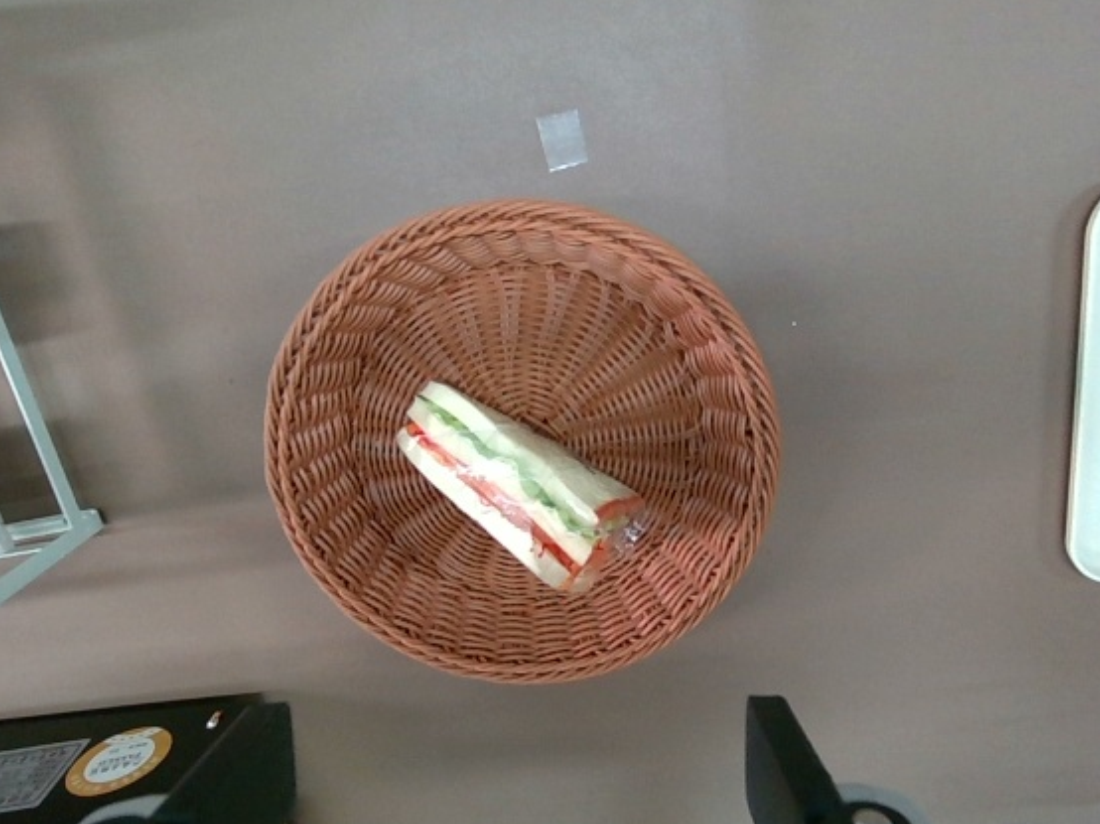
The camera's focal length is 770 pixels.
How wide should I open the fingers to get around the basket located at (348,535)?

about 29.3 centimetres

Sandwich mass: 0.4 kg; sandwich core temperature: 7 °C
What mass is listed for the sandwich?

0.4 kg

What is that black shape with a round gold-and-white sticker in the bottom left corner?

A black box-like object with stickers

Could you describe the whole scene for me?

A round reddish-brown woven basket sits on a plain greyish surface with a clear-wrapped sandwich inside it. A small piece of clear tape lies above the basket, and a pale frame and a white-edged object show at the left and right sides. Dark gripper fingers reach in from the bottom of the view.

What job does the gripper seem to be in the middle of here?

It seems to be picking up or placing an item in a container.

